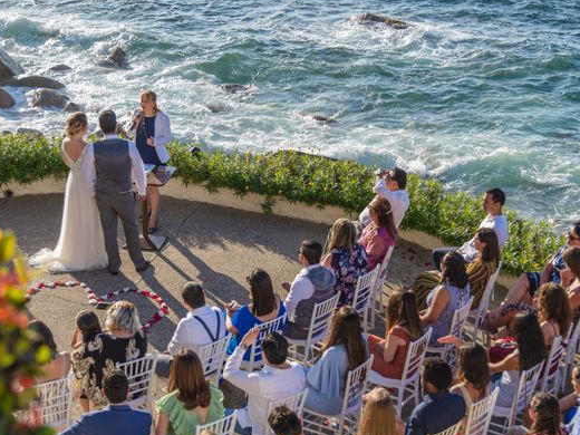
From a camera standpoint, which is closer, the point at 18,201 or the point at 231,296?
the point at 231,296

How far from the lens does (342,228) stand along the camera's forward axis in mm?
9499

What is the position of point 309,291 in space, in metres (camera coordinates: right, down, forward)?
(0.20, 0.74, 8.96)

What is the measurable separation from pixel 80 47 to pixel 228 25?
5285mm

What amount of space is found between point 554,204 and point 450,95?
22.7ft

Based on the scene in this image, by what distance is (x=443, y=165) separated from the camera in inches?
812

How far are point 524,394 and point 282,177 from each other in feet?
18.5

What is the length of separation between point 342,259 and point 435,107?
15591 millimetres

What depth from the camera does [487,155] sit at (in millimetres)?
21230

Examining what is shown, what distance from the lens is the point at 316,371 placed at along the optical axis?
25.9 feet

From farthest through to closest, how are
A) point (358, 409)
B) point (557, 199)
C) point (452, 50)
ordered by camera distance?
1. point (452, 50)
2. point (557, 199)
3. point (358, 409)

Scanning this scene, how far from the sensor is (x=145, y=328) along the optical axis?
10192mm

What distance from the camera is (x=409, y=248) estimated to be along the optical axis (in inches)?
484

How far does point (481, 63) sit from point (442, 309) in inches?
775

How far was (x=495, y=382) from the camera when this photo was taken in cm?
847

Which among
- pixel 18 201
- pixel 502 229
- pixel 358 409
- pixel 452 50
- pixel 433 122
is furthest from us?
pixel 452 50

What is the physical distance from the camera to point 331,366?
7.80m

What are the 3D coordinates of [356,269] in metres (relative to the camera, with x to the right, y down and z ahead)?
(0.72, 0.56, 9.61)

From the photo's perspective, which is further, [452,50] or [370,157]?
[452,50]

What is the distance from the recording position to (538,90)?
25.7 metres

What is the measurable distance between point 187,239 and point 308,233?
66.3 inches

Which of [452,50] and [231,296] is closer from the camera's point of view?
[231,296]

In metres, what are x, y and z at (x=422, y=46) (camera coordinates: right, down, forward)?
(4.24, -5.49, 28.54)
